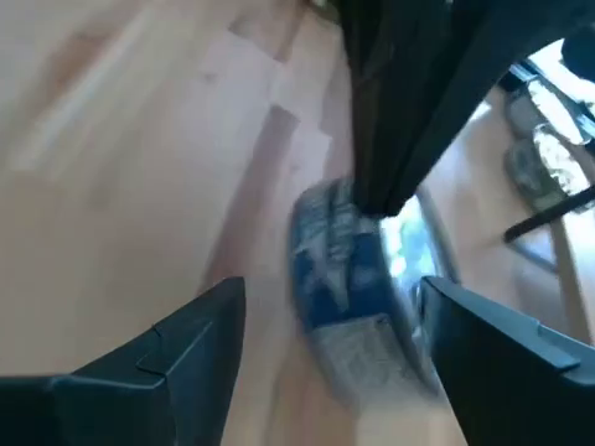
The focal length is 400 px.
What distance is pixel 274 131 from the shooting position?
0.236 meters

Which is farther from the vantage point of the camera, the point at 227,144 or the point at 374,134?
the point at 227,144

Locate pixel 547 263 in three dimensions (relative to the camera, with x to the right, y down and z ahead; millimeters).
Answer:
(200, 32, 319)

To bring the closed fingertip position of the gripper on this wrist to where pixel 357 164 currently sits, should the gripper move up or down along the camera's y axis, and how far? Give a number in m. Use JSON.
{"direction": "up", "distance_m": 0.035}

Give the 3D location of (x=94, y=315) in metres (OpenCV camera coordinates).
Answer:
(-0.074, 0.034, 0.146)

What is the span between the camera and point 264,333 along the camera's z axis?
0.175 metres

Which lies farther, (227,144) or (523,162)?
(523,162)

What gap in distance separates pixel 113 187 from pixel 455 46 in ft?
0.464

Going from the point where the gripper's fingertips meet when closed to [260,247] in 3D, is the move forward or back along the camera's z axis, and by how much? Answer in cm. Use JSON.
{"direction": "forward", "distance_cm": 8.5}

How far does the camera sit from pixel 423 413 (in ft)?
0.645

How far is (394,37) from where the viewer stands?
0.099m

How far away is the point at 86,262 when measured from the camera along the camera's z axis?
15.3 centimetres

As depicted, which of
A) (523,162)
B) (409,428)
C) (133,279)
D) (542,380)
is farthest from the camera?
(523,162)

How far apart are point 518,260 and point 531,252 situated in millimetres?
23

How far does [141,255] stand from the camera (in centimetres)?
16.4

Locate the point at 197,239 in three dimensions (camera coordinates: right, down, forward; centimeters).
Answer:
(-4.4, 0.7, 18.0)

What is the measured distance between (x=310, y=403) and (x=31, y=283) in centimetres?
11.8

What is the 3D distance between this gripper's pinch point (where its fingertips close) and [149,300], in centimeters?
8.6

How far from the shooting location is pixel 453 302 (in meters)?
0.087

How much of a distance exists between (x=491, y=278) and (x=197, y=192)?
20.5 cm

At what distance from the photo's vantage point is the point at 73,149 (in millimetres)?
171

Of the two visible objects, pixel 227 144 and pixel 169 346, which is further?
pixel 227 144

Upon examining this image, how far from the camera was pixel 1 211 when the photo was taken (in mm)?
146

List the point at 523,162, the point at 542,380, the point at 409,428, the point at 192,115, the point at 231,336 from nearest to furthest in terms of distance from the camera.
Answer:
the point at 542,380, the point at 231,336, the point at 409,428, the point at 192,115, the point at 523,162

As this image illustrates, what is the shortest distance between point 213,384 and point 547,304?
0.295m

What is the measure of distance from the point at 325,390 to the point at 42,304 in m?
0.117

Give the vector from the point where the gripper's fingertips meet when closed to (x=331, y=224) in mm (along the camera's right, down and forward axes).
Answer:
(0, -18, 20)
